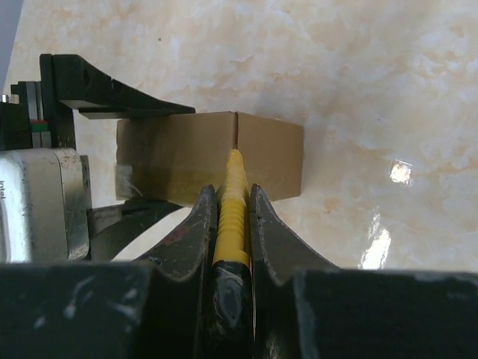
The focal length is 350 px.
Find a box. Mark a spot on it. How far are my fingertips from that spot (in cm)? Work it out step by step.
Where the fingertips would meet: at (238, 194), depth: about 14.9 cm
Box: at (174, 155), depth: about 23.9 cm
Forward = object depth - fingertip depth = 23.9 - 14.9 = 9.0 cm
Right of the fingertips: about -4.6 cm
Down from the fingertips: about -1.5 cm
Total distance = sqrt(forward^2 + right^2 + down^2) = sqrt(9.0^2 + (-4.6)^2 + (-1.5)^2) = 10.2 cm
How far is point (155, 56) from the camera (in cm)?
40.3
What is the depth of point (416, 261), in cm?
25.0
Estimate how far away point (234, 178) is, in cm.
14.2
